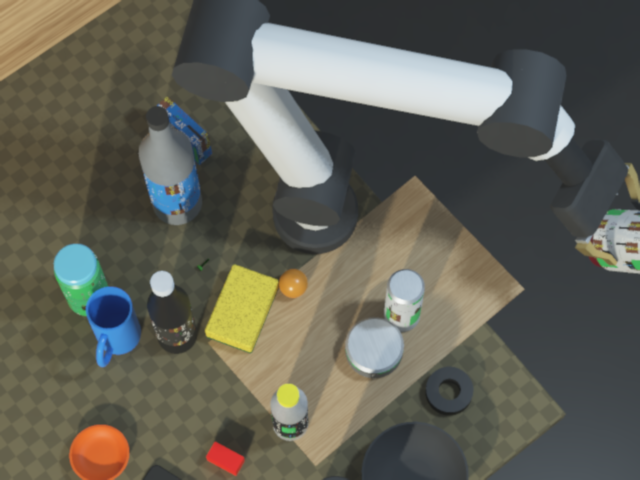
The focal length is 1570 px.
distance camera to the bottle at pixel (289, 412): 7.1 ft
the can at pixel (404, 299) z-depth: 7.2 ft
the jar at pixel (619, 240) or the spot at pixel (311, 107) nearer camera: the jar at pixel (619, 240)
the spot at pixel (229, 352) z-depth: 7.6 ft
3D dist the jar at pixel (619, 240) to the bottle at pixel (289, 412): 1.7 ft
